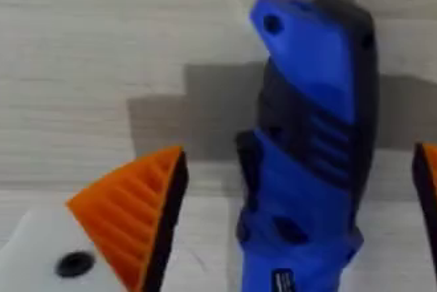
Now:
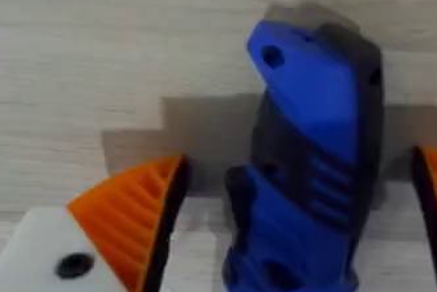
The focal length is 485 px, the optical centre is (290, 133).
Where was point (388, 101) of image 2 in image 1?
[383, 66]
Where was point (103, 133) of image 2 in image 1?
[129, 102]
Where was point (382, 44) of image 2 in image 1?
[374, 12]
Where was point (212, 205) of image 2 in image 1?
[222, 171]
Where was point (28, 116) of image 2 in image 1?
[55, 91]
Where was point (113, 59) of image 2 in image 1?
[130, 35]
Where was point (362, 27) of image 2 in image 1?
out of view
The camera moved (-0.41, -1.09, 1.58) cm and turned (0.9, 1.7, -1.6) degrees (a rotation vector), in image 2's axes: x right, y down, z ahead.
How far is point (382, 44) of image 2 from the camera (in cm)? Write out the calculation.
Match in image 1: (374, 12)
Lens distortion: small
Without the rotation = (374, 12) rotated by (-0.9, -1.7, 1.6) degrees = (362, 23)
Disparity in y = 23 - 44 = -21 px
Pixels from centre = 23 - 133 = -110 px
Depth = (focal length * move down - pixels from centre * move ahead) / disparity = (485 * (-1.09) - (-110) * 1.58) / (-21) = (-528.65 - (-173.8)) / (-21) = -354.85 / (-21) = 16.9 cm
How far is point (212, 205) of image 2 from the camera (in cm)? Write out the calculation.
Match in image 1: (222, 171)
Lens distortion: small
Without the rotation = (222, 171) rotated by (-0.9, -1.7, 1.6) degrees = (206, 177)
Disparity in y = 177 - 205 = -28 px
Pixels from centre = 177 - 133 = 44 px
Depth = (focal length * move down - pixels from centre * move ahead) / disparity = (485 * (-1.09) - 44 * 1.58) / (-28) = (-528.65 - 69.52) / (-28) = -598.17 / (-28) = 21.4 cm
